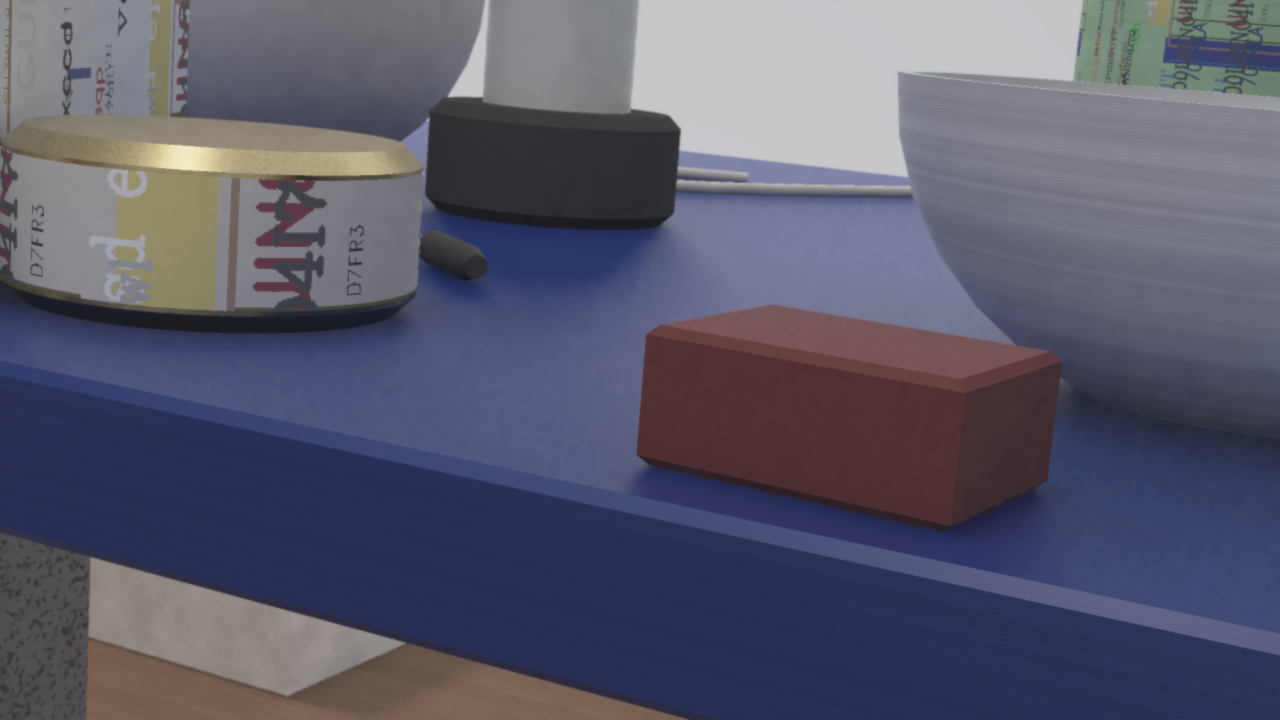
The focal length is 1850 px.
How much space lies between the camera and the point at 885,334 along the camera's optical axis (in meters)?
0.28

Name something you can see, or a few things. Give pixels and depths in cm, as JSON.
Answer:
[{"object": "can", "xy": [208, 223], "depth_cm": 34.4}]

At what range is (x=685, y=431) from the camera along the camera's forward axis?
0.27m

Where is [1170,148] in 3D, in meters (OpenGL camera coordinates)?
(0.084, 0.034, -0.295)

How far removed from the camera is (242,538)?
28.9 centimetres

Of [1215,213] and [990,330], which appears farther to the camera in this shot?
[990,330]

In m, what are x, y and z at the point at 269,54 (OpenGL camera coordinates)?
(-0.128, 0.105, -0.640)

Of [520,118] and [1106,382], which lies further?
[520,118]

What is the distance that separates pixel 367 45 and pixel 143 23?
0.631 ft

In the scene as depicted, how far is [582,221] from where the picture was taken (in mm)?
567

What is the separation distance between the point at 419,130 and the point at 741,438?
70.6 centimetres

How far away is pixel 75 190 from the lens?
1.135ft

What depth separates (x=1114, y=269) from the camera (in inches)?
12.21

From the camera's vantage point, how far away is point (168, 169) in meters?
0.34

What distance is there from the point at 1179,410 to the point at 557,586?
13.2 cm

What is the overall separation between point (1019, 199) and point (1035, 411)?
0.194 feet

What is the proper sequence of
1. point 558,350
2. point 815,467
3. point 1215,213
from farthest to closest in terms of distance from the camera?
1. point 558,350
2. point 1215,213
3. point 815,467

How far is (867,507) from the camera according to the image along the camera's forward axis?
0.26m
